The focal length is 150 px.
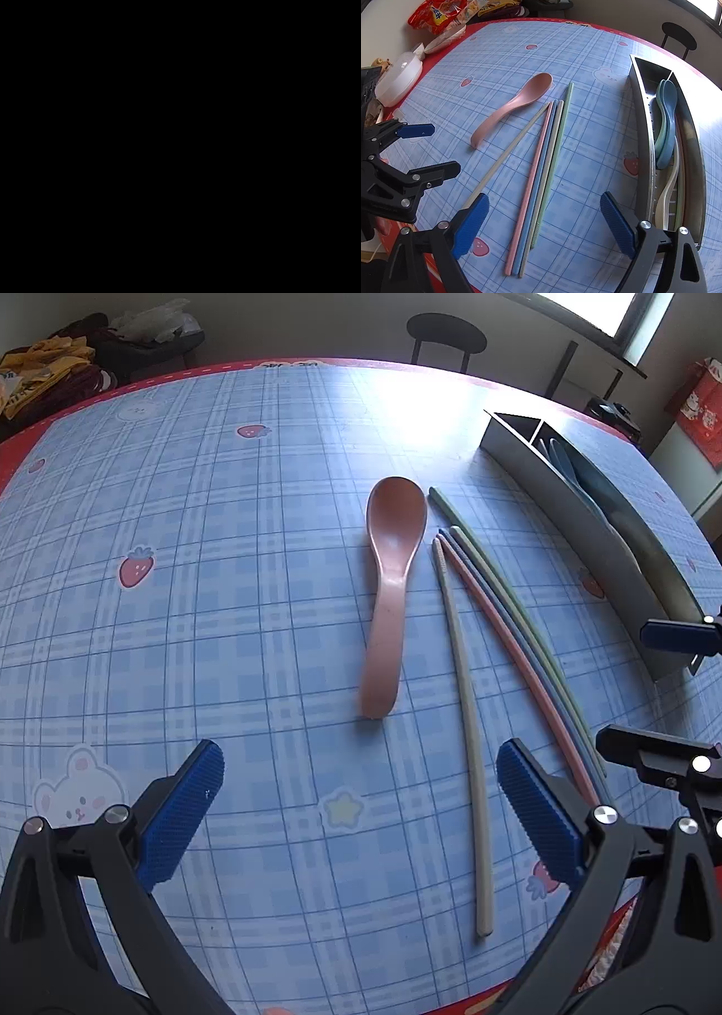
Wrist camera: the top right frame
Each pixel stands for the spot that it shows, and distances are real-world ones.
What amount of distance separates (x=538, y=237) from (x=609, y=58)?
32.2 centimetres

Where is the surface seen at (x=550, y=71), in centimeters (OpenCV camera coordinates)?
(1.5, -13.1, 24.3)

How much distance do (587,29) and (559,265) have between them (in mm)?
502

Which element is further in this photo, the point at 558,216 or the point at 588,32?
the point at 588,32

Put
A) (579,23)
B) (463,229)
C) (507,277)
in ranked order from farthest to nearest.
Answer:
(579,23)
(507,277)
(463,229)

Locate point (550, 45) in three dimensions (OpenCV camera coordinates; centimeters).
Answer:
(2.0, -22.4, 28.5)

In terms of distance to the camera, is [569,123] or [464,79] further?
[464,79]

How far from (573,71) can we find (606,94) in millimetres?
71

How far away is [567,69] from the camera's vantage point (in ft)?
0.791

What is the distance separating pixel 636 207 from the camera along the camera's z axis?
13.3cm

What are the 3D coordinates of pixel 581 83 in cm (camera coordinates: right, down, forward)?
(6.3, -10.1, 22.2)

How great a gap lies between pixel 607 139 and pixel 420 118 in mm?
352

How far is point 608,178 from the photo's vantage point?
157 mm

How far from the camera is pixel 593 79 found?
22.5cm

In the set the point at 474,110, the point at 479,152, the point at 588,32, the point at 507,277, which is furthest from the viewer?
the point at 588,32

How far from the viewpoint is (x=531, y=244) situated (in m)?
0.136

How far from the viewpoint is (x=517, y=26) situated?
0.370 metres

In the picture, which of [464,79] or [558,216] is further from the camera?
[464,79]

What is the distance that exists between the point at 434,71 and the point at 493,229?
457 mm

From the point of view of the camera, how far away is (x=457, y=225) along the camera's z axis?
2.60 inches

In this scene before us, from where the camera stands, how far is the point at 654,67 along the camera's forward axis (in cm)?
18.7

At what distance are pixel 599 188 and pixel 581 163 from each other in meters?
0.036

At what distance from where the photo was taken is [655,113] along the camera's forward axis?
18.3 cm
